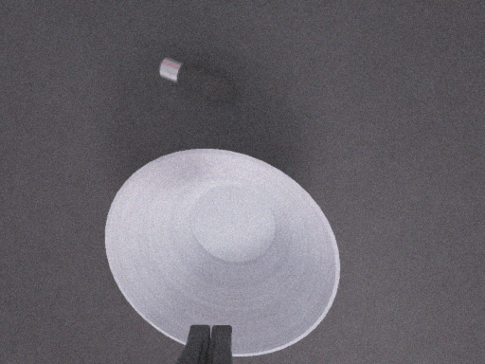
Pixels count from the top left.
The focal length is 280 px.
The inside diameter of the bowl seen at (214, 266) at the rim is 124 millimeters.
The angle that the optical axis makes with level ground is 68 deg.
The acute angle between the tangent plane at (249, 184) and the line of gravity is 39 deg.
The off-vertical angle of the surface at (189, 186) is 38 deg.
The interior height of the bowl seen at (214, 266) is 46 millimeters.
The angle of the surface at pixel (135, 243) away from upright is 34 deg.
